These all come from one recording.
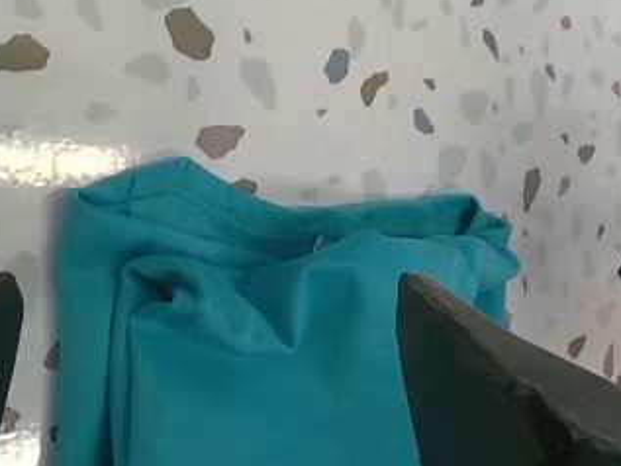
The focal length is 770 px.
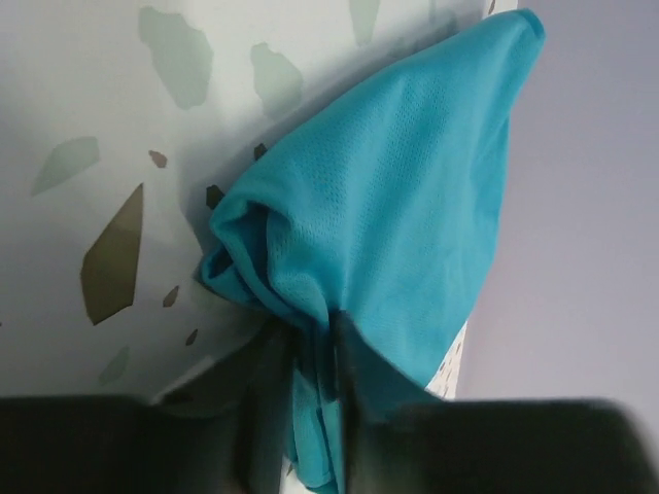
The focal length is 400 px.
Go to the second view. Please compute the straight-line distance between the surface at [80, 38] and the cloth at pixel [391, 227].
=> 11.1 centimeters
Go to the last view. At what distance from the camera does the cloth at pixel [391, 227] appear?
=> 15.4 centimeters
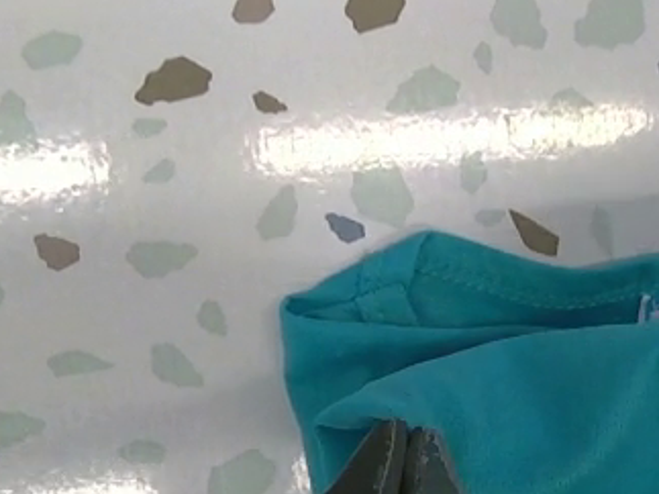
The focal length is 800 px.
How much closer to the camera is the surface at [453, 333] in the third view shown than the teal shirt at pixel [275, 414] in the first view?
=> 3.4 centimeters
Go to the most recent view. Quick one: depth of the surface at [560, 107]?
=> 22.1 centimeters
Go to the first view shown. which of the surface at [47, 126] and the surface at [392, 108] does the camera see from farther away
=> the surface at [392, 108]
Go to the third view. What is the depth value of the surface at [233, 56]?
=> 21.4 centimeters
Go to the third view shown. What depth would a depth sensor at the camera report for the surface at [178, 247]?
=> 21.5 centimeters
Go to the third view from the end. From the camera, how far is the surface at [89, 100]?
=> 23.0 centimeters
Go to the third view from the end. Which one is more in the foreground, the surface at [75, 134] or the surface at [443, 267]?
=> the surface at [75, 134]
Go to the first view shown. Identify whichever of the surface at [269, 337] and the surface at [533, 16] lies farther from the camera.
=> the surface at [533, 16]
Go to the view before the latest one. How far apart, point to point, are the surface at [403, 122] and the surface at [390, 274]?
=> 6.0 centimeters
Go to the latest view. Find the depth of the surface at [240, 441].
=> 21.8 centimeters
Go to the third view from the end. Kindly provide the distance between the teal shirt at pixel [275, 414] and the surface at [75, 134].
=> 10.8 centimeters
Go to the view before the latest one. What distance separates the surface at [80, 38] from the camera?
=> 7.2 centimeters
